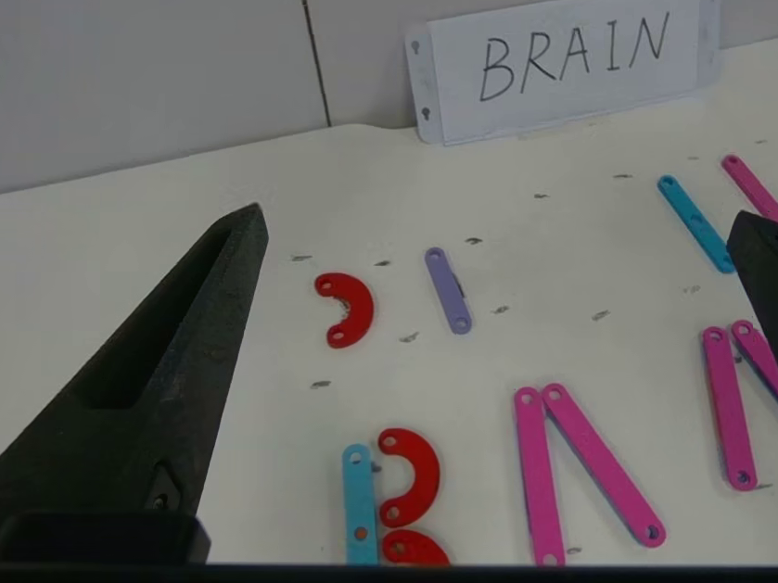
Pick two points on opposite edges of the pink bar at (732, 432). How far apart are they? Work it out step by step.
Actual size ~ 12.7 cm
Edges: (711, 327), (744, 490)
Size in pixels = sqrt((744 - 711)**2 + (490 - 327)**2) = 166 px
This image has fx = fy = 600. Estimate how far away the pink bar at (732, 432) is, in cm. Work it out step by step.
Distance = focal length * actual size / size in pixels = 600 * 12.7 / 166 = 45.9 cm
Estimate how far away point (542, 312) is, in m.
0.514
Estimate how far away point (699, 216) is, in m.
0.566
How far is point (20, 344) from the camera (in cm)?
49.6
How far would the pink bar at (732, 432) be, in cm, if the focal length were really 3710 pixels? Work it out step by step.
Distance = focal length * actual size / size in pixels = 3710 * 12.7 / 166 = 283.8 cm
